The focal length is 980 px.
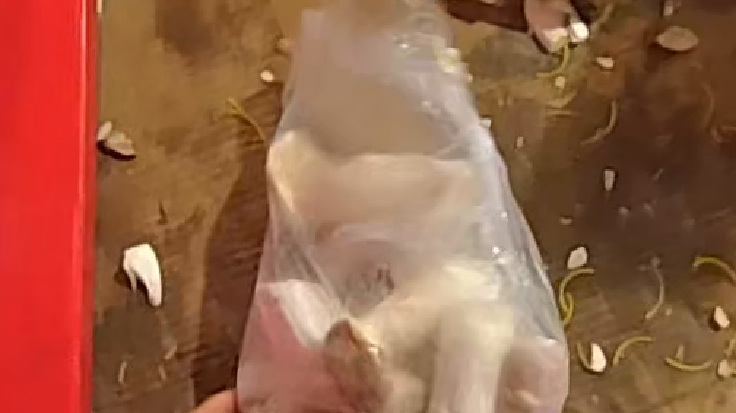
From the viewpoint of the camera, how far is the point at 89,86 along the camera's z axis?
0.569m

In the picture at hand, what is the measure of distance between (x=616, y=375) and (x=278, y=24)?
10.96 inches

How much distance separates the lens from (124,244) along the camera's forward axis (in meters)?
0.560

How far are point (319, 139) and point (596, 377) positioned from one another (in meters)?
0.197

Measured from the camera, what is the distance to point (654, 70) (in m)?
0.555

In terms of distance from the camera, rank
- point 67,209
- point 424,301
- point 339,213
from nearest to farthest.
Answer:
point 424,301
point 339,213
point 67,209

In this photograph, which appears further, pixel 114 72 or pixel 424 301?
pixel 114 72

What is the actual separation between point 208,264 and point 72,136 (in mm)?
104

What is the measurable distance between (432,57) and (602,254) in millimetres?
156

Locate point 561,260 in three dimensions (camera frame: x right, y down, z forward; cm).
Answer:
(10.7, 3.0, 53.7)

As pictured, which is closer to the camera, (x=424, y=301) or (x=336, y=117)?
(x=424, y=301)

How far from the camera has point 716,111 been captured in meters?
0.546

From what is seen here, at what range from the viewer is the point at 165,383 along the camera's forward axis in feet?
1.791

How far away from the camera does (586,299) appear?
532 millimetres

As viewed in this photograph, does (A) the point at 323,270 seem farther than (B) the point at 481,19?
No

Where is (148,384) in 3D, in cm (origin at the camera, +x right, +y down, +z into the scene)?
(-12.3, 10.0, 54.6)

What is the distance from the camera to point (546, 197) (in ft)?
1.784

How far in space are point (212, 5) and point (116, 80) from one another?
7.2 centimetres

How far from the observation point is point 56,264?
0.537 m

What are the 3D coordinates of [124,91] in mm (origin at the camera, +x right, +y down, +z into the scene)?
(-141, -67, 580)

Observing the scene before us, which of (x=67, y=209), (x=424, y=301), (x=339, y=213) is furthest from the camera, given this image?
(x=67, y=209)

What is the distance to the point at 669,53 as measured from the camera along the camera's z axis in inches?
21.83

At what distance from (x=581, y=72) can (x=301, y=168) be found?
0.578 ft
